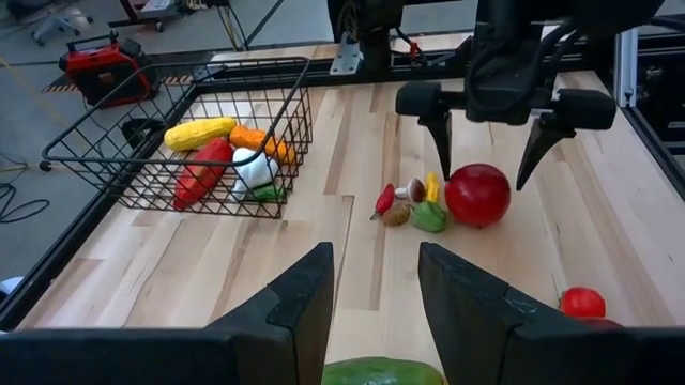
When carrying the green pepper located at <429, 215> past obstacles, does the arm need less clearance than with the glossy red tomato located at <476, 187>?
Yes
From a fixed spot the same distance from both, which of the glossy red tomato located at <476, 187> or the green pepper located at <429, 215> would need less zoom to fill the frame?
The glossy red tomato
